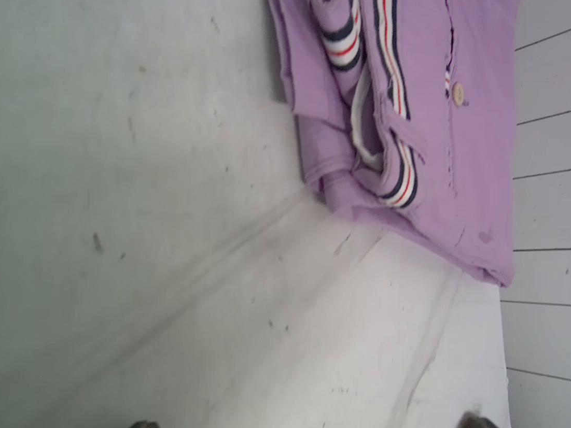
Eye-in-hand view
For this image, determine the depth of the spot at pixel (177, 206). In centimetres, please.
10.4 cm.
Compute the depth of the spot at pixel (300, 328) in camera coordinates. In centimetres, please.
14.0 cm.
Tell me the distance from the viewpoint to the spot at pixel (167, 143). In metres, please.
0.103 m.
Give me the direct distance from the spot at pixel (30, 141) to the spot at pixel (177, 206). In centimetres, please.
3.7 cm.
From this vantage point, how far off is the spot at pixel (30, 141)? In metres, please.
0.080 m.
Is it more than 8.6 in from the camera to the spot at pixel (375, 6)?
No.
